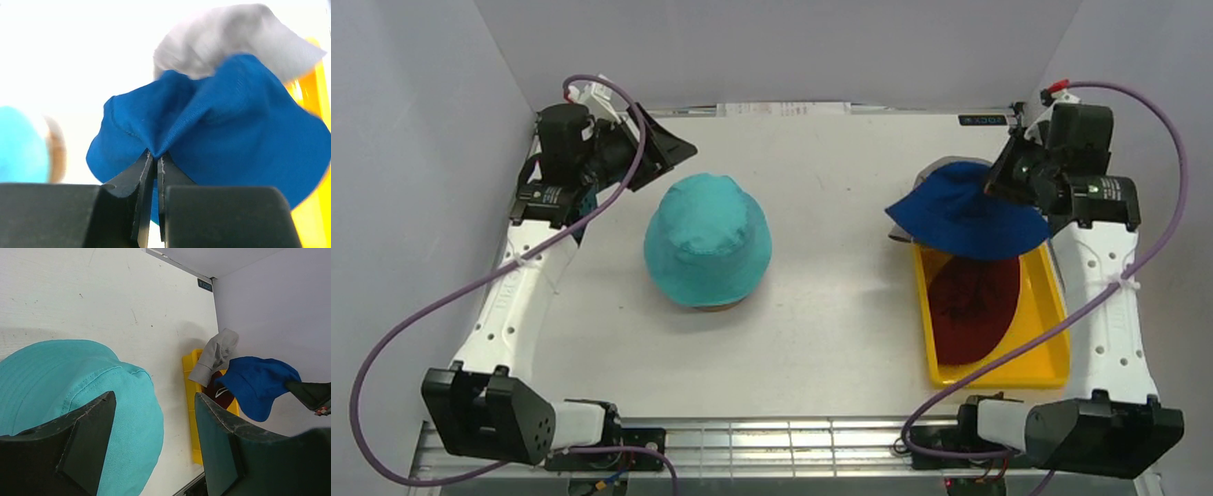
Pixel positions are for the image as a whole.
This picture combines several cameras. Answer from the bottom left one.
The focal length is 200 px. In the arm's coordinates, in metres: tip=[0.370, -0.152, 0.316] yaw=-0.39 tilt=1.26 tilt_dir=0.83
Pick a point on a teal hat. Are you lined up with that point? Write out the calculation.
Teal hat: pixel (62, 377)
Spot straight below the gripper: (34, 408)
Gap right in the image ~ -0.021 m (as if seen from straight overhead; perspective puts the point's pixel right of the landing spot)
Gap up in the image ~ 0.028 m
Image right, in the arm's axes = (cos(yaw), sin(yaw)) = (cos(-0.39), sin(-0.39)) = (0.925, -0.380)
Image up, in the arm's axes = (-sin(yaw), cos(yaw)) = (0.380, 0.925)
Move = gap right * image right + gap up * image up = -0.021 * (0.925, -0.380) + 0.028 * (0.380, 0.925) = (-0.009, 0.034) m
Target = tip + move = (0.370, -0.152) + (-0.009, 0.034) = (0.361, -0.118) m
Distance to move = sqrt((-0.009)**2 + 0.034**2) = 0.035 m
Lined up (within 0.02 m)? 0.035 >= 0.02, so no
